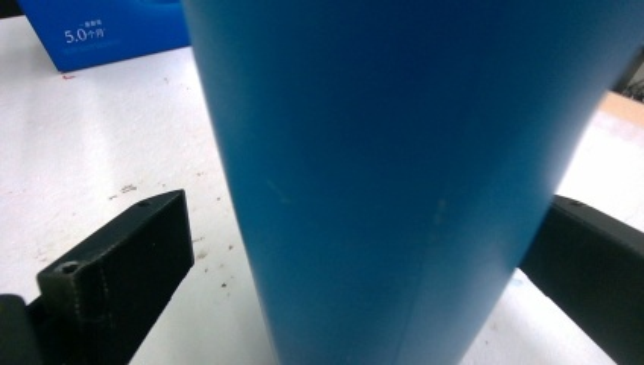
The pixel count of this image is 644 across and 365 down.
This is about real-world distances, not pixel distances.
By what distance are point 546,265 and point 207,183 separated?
180 mm

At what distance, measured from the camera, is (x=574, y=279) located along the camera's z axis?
0.076 metres

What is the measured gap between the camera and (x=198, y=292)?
155 millimetres

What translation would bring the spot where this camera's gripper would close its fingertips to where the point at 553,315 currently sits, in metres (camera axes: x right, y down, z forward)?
(0.096, 0.054, 0.036)

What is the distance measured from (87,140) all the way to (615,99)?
16.89 inches

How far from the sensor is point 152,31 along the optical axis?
332 millimetres

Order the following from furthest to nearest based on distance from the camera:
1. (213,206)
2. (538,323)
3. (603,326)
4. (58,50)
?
(58,50)
(213,206)
(538,323)
(603,326)

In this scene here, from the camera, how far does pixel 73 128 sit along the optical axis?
0.250 m

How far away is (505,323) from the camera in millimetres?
145

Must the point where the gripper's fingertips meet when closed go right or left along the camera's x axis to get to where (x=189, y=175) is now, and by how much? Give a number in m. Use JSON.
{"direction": "left", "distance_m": 0.094}

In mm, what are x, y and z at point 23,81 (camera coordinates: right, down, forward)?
(-275, -93, 303)

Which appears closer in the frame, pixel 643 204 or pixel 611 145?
pixel 643 204

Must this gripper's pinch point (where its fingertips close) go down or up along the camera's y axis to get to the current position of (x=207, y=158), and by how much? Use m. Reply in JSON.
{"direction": "up", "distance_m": 0.022}

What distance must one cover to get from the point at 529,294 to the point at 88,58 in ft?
1.316

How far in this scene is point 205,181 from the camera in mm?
209

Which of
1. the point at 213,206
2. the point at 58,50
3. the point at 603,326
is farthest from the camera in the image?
the point at 58,50

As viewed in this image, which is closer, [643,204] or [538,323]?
[538,323]

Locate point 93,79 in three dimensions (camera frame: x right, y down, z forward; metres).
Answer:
(-0.214, -0.096, 0.307)

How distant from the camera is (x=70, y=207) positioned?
193mm

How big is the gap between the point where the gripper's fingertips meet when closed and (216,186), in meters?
0.120

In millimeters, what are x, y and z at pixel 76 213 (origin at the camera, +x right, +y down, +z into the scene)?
(-142, 18, 190)

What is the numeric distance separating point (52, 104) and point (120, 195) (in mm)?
147

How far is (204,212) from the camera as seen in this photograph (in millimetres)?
191

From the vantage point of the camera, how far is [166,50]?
1.153ft

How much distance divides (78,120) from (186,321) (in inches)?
8.07

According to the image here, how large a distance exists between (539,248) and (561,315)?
0.091 meters
